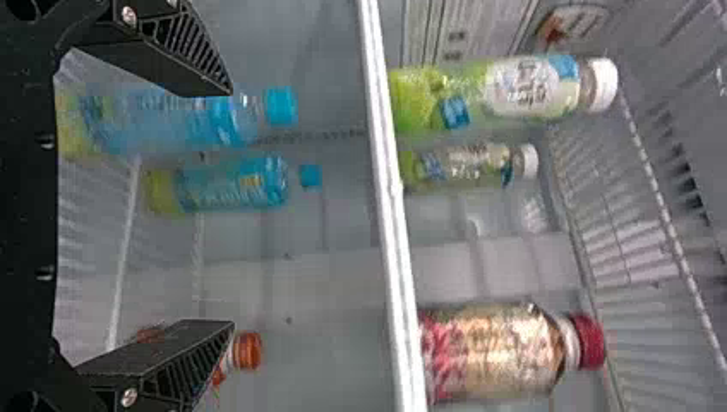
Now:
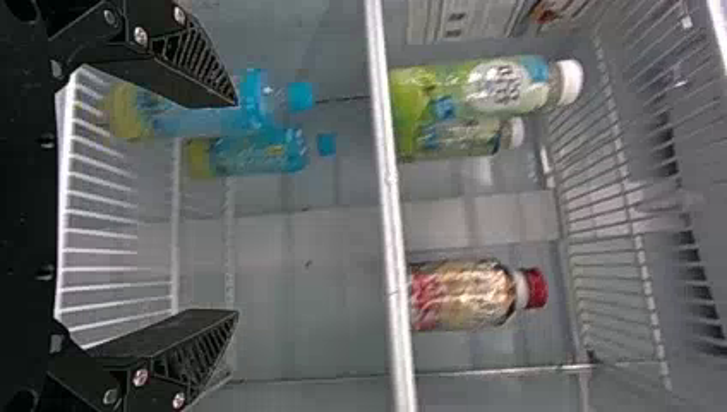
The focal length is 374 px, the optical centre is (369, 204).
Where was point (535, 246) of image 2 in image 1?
[553, 296]
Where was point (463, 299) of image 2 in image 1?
[496, 356]
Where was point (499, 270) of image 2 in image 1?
[539, 315]
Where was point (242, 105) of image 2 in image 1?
[208, 111]
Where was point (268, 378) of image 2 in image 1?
out of view
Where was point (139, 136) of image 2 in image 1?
[78, 150]
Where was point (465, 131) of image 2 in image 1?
[472, 157]
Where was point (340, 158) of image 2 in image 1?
[327, 197]
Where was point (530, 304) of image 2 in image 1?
[584, 363]
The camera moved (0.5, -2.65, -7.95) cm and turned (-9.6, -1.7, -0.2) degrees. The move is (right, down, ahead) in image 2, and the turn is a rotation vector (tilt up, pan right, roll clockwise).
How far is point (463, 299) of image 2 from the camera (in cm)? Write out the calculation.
Match in image 1: (496, 356)
Lens distortion: small
Without the rotation = (496, 356) rotated by (9.6, 1.7, 0.2) degrees = (501, 289)
Parallax in x = 501 - 463 = 38 px
Pixels from centre = 501 - 369 = 132 px
Depth = (focal length * move right - pixels from centre * move ahead) / parallax = (374 * 0.5 - 132 * (-7.95)) / 38 = (187 - (-1049.4)) / 38 = 1236.4 / 38 = 32.5 cm
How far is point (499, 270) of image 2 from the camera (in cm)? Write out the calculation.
Match in image 1: (539, 315)
Lens distortion: small
Without the rotation = (539, 315) rotated by (9.6, 1.7, 0.2) degrees = (546, 251)
Parallax in x = 546 - 499 = 47 px
Pixels from centre = 546 - 369 = 177 px
Depth = (focal length * move right - pixels from centre * move ahead) / parallax = (374 * 0.5 - 177 * (-7.95)) / 47 = (187 - (-1407.15)) / 47 = 1594.15 / 47 = 33.9 cm
